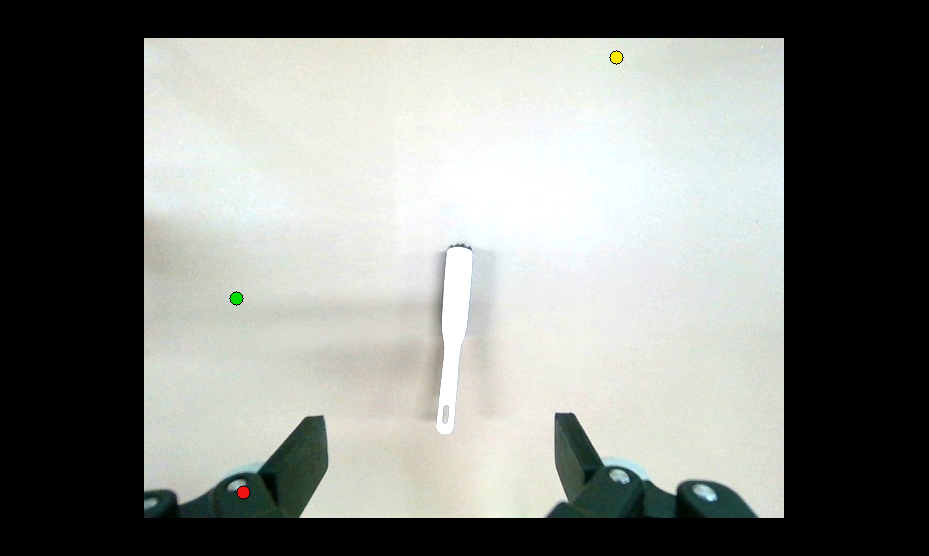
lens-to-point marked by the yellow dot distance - 59.6 cm
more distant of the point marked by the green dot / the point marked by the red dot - the point marked by the green dot
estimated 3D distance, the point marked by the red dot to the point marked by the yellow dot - 70.1 cm
